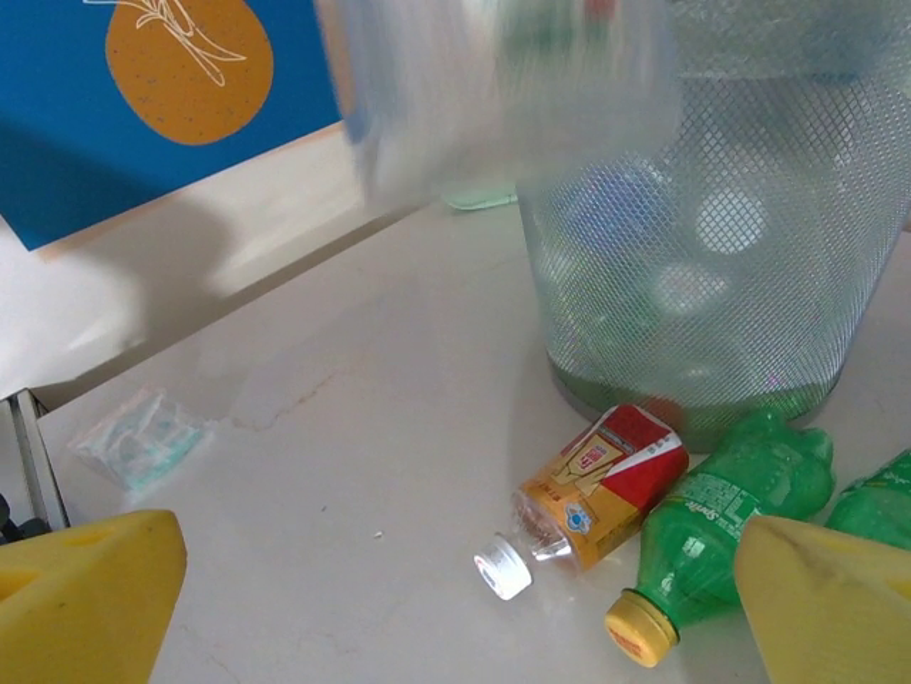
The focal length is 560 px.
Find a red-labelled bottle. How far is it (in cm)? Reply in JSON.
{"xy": [605, 485], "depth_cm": 30.3}
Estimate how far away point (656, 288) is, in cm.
29.8
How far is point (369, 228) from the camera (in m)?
0.756
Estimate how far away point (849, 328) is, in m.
0.329
